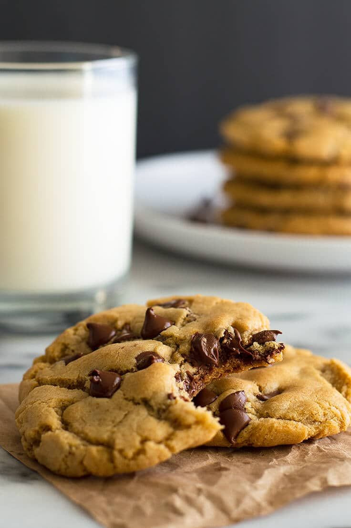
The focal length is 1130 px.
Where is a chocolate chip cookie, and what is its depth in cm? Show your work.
Pixel: (137, 381)
Endpoints: (23, 440), (265, 318)
Size in the image = √((265 - 23)² + (440 - 318)²) = 271 px
True size ≈ 8.2 cm
Distance from the camera = focal length × true size / size in the image = 1130 × 8.2 / 271 = 34.2 cm
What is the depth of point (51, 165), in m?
0.429
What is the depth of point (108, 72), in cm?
43.4
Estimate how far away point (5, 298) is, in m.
0.441
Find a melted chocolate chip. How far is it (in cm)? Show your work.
Pixel: (233, 415)
Endpoints: (231, 443), (237, 390)
Size in the image = √((237 - 231)² + (443 - 390)²) = 53 px
True size ≈ 1.6 cm
Distance from the camera = focal length × true size / size in the image = 1130 × 1.6 / 53 = 34.1 cm
